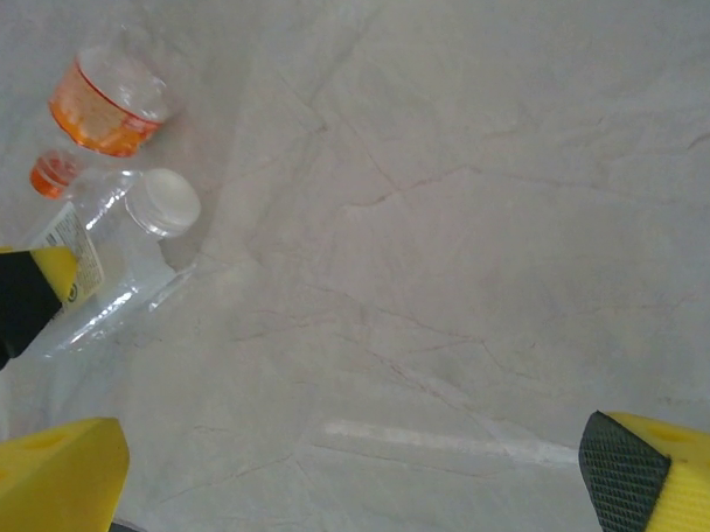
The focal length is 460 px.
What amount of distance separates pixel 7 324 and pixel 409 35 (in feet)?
0.85

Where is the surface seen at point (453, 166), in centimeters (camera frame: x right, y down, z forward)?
(4.9, -4.9, 22.7)

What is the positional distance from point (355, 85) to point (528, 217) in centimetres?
11.5

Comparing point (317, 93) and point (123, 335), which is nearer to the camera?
point (317, 93)

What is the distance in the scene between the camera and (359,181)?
0.25m

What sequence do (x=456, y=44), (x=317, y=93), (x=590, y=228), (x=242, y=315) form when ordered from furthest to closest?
(x=242, y=315) → (x=317, y=93) → (x=456, y=44) → (x=590, y=228)

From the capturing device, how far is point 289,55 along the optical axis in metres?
0.27

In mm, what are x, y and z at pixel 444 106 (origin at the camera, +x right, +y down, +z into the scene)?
(44, -79, 227)

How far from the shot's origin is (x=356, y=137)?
25.0cm

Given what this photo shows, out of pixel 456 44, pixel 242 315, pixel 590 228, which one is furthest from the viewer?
pixel 242 315

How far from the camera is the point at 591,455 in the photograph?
91 mm

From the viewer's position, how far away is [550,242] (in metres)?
0.21

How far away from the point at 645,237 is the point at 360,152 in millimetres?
140

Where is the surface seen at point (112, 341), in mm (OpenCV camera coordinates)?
(-190, 59, 354)

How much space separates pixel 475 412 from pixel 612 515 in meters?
0.15

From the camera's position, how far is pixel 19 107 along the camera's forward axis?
1.296 ft

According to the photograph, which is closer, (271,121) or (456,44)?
(456,44)

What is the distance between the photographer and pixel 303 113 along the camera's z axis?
0.26 m

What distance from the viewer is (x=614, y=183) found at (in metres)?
0.20

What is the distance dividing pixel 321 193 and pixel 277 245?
0.04 meters

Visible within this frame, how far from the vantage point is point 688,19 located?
182 millimetres

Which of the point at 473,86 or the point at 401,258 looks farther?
the point at 401,258

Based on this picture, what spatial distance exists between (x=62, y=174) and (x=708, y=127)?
1.211ft
